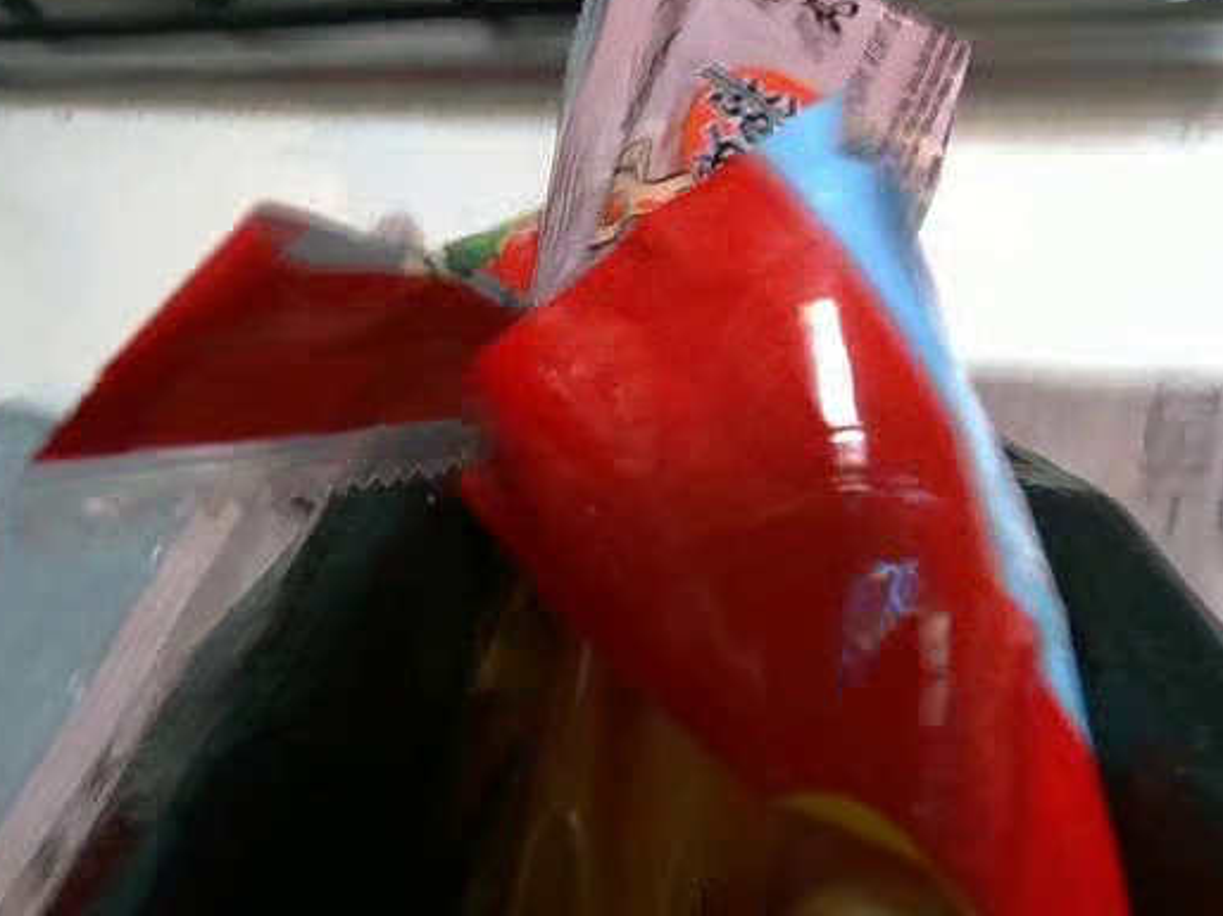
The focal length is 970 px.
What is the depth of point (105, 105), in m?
0.29
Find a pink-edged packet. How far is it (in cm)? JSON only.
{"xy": [772, 46], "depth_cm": 8.8}
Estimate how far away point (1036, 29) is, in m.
0.17
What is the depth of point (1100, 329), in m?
0.15
